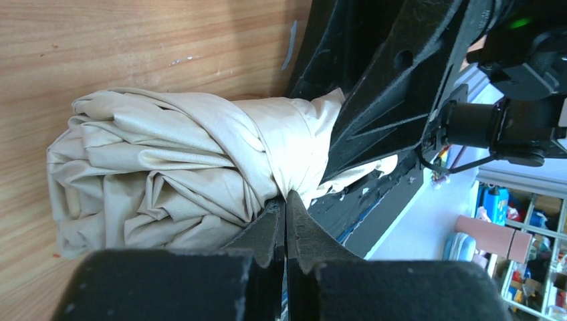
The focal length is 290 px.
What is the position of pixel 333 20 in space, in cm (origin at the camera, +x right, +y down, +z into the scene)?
(2.4, -7.5, 15.1)

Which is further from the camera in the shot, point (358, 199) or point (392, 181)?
point (392, 181)

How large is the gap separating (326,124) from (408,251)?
38.0cm

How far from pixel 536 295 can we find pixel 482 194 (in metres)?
2.234

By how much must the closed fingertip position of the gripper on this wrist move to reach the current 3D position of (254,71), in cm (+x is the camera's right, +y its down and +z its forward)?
(-1.9, -7.2, 2.3)

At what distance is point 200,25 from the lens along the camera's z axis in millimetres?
143

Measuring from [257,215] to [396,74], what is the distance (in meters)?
0.086

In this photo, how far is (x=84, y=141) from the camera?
100 millimetres

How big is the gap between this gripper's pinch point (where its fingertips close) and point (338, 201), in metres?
0.132

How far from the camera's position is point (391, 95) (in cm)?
14.8

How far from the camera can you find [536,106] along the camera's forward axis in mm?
331

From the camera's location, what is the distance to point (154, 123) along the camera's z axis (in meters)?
0.101

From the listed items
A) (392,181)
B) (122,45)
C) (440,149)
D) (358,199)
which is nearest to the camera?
(122,45)

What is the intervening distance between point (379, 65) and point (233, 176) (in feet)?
0.272

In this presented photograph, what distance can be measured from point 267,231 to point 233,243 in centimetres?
1.3

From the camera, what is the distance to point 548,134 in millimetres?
317

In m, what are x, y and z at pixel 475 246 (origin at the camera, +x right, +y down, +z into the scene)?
(0.398, 0.178, 0.611)

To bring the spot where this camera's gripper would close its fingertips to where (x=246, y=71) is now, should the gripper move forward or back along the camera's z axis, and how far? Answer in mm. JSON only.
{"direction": "forward", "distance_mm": 19}

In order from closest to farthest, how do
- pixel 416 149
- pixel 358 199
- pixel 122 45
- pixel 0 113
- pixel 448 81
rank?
pixel 0 113 < pixel 122 45 < pixel 448 81 < pixel 358 199 < pixel 416 149

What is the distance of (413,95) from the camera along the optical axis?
0.155m

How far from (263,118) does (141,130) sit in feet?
0.155

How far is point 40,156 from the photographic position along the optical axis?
10.9 cm

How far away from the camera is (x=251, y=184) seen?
0.115 meters

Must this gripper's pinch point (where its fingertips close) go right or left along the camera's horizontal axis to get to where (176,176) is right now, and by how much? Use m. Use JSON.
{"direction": "left", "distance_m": 0.039}

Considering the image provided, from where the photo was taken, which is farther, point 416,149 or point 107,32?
point 416,149

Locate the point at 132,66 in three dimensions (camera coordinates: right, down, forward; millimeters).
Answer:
(-68, -42, 125)

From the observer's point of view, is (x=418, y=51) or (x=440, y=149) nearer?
(x=418, y=51)
